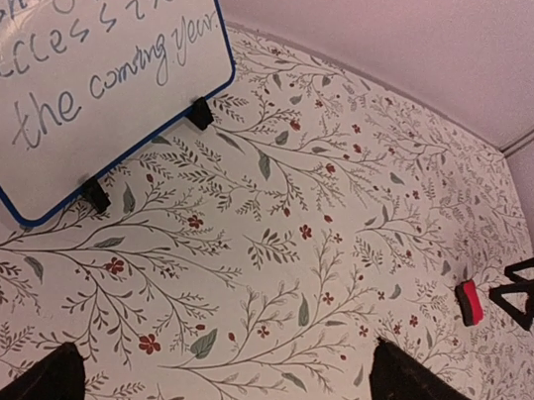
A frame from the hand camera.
| the whiteboard seen at x=58, y=62 left or right of hand | left |
| TCP to the whiteboard seen at x=58, y=62 along tool axis (metres) | 0.197 |
